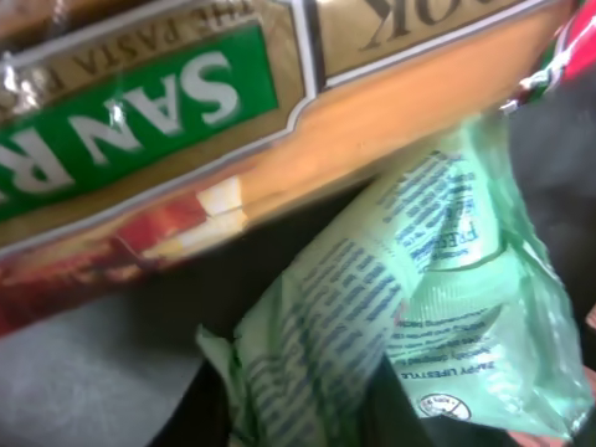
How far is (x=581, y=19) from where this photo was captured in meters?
0.075

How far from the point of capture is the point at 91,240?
0.062m

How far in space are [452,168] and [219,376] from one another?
0.201ft

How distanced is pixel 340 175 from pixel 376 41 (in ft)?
0.082

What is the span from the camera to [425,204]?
0.265 feet

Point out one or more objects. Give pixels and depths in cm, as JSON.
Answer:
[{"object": "pale green packet", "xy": [431, 311], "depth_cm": 8.7}, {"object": "pasta pack", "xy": [133, 112], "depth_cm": 5.3}]

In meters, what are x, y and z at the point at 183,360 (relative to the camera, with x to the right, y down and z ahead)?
(-0.031, 0.037, 0.107)

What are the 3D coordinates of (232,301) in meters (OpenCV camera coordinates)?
(-0.017, 0.020, 0.106)

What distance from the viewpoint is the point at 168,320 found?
0.335 ft

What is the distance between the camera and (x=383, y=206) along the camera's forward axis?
7.9 cm

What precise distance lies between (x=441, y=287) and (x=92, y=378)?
0.088m

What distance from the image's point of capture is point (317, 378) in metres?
0.073

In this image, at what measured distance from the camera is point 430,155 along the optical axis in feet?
0.271

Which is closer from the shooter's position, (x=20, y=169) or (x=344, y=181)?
(x=20, y=169)

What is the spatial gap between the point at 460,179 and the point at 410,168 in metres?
0.011

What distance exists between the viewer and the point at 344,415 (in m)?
0.063

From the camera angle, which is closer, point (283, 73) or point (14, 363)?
point (283, 73)
